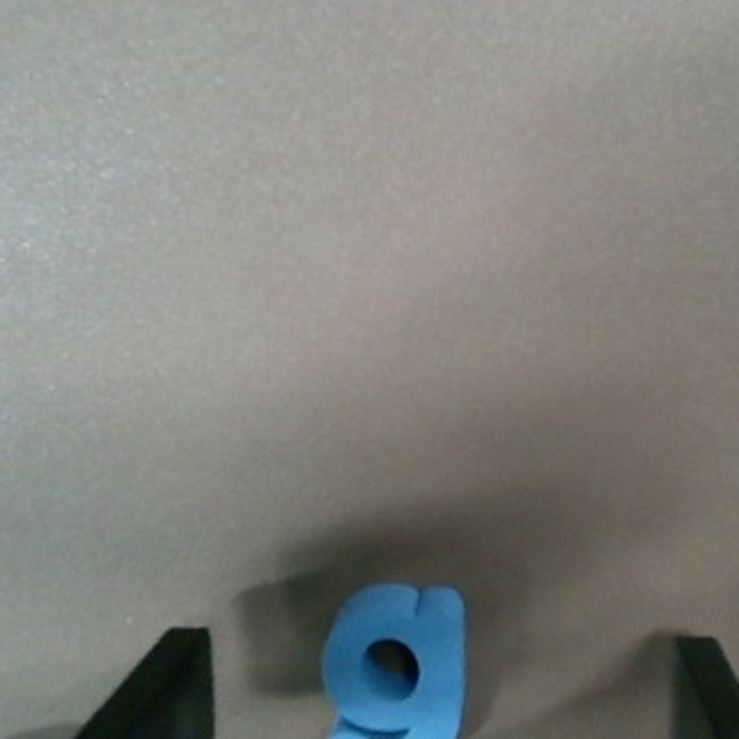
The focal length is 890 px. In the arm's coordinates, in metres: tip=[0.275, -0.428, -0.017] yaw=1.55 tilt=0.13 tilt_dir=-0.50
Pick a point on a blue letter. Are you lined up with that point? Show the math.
Blue letter: at (395, 641)
Spot straight below the gripper: (442, 687)
Offset right in the picture ≈ -0.006 m
Offset up in the picture ≈ 0.015 m
Picture right, in the arm's axes = (cos(yaw), sin(yaw)) = (cos(1.55), sin(1.55)) = (0.021, 1.000)
Picture up, in the arm's axes = (-sin(yaw), cos(yaw)) = (-1.000, 0.021)
Move = offset right × picture right + offset up × picture up = -0.006 × (0.021, 1.000) + 0.015 × (-1.000, 0.021) = (-0.015, -0.006) m
New position = tip + move = (0.275, -0.428) + (-0.015, -0.006) = (0.260, -0.434) m
Distance to move = √((-0.015)² + (-0.006)²) = 0.016 m
Lined up (within 0.02 m)? 0.016 < 0.02, so yes
